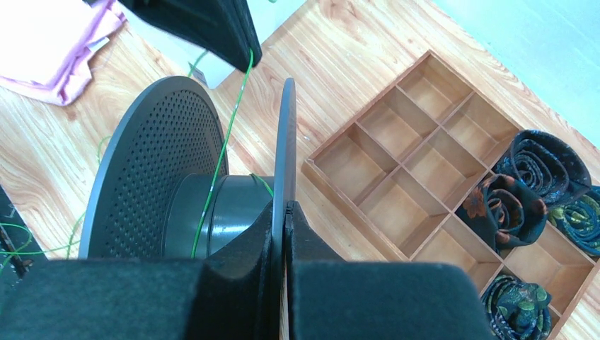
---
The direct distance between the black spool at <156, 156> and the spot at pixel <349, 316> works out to 14 cm.
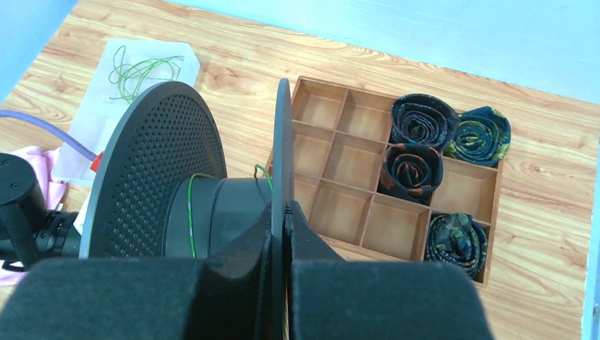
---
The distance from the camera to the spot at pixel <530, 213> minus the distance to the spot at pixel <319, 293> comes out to 44 cm.
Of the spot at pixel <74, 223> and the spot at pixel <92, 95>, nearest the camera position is the spot at pixel <74, 223>.
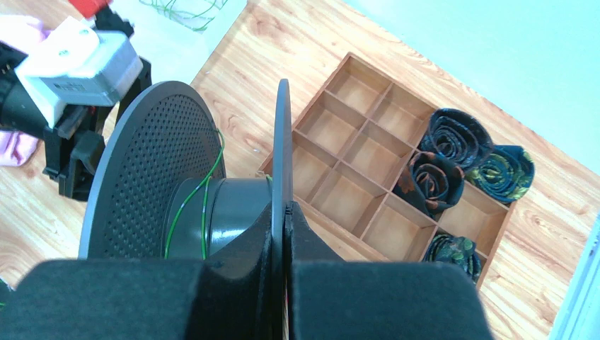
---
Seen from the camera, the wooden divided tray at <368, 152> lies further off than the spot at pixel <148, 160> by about 37 cm.
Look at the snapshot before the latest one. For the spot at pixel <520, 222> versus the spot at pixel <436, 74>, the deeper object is the spot at pixel <436, 74>.
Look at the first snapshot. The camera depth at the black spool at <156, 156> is 14 cm.
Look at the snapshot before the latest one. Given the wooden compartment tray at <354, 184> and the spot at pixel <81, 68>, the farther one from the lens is the spot at pixel <81, 68>.
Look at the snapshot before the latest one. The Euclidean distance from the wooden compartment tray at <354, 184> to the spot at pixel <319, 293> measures 49 cm.
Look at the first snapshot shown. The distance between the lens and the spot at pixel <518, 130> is 42 cm.
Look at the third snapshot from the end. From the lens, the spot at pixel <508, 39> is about 48 cm away.
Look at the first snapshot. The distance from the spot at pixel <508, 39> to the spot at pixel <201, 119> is 53 cm.
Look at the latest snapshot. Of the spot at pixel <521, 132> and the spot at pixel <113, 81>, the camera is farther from the spot at pixel <521, 132>.
